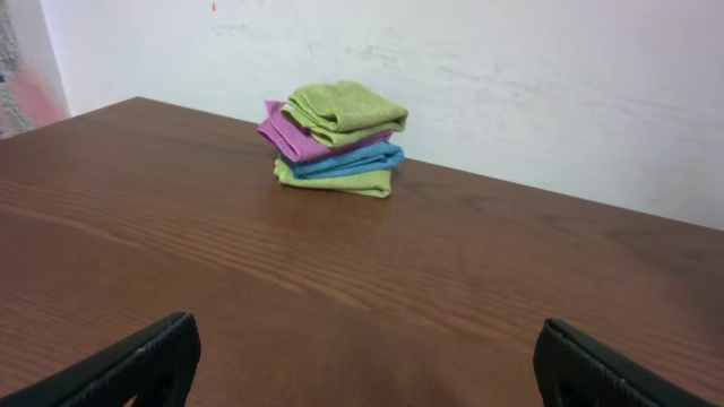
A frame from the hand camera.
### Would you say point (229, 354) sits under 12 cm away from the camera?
no

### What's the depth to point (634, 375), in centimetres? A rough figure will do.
6 cm

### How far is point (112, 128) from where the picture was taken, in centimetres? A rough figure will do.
56 cm

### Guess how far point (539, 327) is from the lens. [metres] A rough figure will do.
0.34 m

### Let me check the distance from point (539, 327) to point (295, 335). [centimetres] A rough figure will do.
22 cm

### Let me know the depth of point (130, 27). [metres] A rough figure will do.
0.66 m

